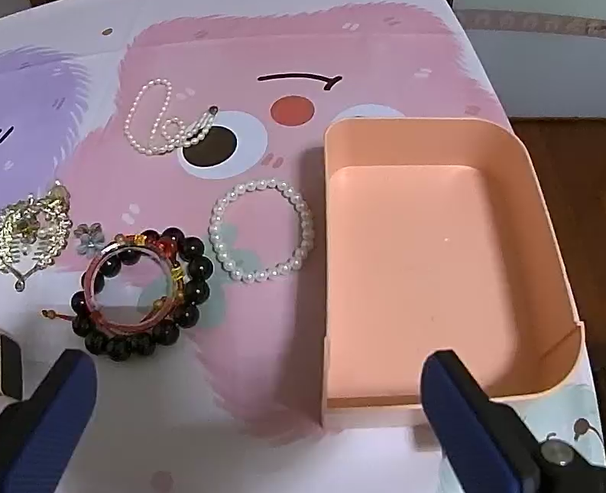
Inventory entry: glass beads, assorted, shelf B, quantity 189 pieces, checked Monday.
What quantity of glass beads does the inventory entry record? 189 pieces
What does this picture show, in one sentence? It shows beaded bracelets and other jewellery lying beside an empty peach tray on a cartoon-patterned surface, with a gripper in the foreground.
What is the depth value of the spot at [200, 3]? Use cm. 44.8 cm.
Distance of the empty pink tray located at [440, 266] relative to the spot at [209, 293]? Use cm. 14.0 cm.
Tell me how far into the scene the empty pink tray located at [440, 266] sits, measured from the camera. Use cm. 27.6 cm.
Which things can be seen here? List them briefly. Peach tray, white bead bracelet, dark bead bracelet, reddish bangle, pearl-like strand, gold-coloured ornament, small flower-shaped piece, gripper fingers
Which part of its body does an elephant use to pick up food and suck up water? An elephant uses its trunk.
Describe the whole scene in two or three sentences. Several pieces of jewellery are spread out on a surface covered with a cartoon-patterned cloth or mat in pink, white and purple. An empty peach-coloured plastic tray sits on the right, and dark gripper fingers reach in from the bottom of the view. A patch of brown floor shows at the far right.
